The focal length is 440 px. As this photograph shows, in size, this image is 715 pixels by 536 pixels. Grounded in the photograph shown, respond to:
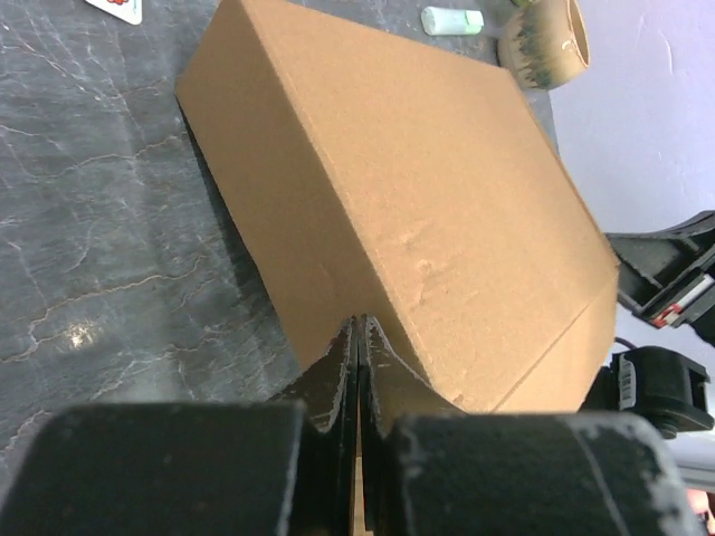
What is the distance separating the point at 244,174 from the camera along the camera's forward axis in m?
0.179

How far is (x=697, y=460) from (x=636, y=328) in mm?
209

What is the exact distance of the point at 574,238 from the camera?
29.5 centimetres

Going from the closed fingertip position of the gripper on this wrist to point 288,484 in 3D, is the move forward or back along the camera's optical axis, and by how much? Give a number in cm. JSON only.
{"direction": "back", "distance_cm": 11.6}

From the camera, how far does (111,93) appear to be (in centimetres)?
17.5

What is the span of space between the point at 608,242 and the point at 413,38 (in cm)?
23.6

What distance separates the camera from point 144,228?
0.591 ft

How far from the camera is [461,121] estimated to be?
242mm

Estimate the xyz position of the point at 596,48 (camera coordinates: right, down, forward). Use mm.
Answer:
(370, -353, 690)

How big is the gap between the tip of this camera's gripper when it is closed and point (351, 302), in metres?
0.012

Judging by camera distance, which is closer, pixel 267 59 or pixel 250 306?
pixel 267 59

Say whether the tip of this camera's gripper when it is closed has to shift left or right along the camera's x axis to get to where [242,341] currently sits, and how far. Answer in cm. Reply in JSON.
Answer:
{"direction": "left", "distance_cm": 5.6}

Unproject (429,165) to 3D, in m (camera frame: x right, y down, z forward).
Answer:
(0.030, -0.047, 0.198)

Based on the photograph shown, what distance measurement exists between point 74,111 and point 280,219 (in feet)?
0.287

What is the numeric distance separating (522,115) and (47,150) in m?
0.295

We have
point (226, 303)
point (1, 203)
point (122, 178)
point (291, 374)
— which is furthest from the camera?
point (291, 374)

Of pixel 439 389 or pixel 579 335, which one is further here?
pixel 579 335

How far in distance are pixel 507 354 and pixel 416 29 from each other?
0.319 metres

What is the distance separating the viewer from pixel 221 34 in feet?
0.546

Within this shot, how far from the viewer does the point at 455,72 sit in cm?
26.6

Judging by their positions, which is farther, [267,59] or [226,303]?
[226,303]

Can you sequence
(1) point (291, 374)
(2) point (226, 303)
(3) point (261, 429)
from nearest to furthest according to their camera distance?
(3) point (261, 429) < (2) point (226, 303) < (1) point (291, 374)

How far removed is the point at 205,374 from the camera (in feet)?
0.633

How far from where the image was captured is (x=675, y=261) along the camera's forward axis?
1.097ft

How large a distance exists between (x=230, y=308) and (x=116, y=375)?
0.185 feet

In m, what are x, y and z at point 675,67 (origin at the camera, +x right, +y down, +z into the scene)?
(0.459, -0.298, 0.638)

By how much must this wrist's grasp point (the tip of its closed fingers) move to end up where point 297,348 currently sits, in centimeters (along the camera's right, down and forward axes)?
(-2.6, 1.5, 3.5)
